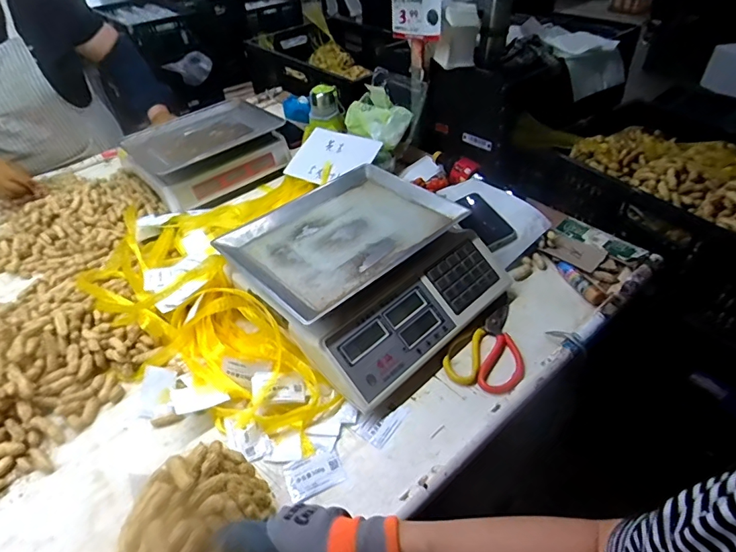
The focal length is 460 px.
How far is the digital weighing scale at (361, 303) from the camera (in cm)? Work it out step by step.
Endpoints: (220, 236), (384, 409)
True size ~ 39.1 cm
Size in the image = sqrt((384 - 220)**2 + (409 - 236)**2) = 238 px
Distance from the camera = focal length * true size / size in the image = 460 * 39.1 / 238 = 75.6 cm
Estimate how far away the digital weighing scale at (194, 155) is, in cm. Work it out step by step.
Endpoints: (135, 172), (283, 119)
True size ~ 38.9 cm
Size in the image = sqrt((283 - 135)**2 + (172 - 119)**2) = 157 px
Distance from the camera = focal length * true size / size in the image = 460 * 38.9 / 157 = 114.0 cm
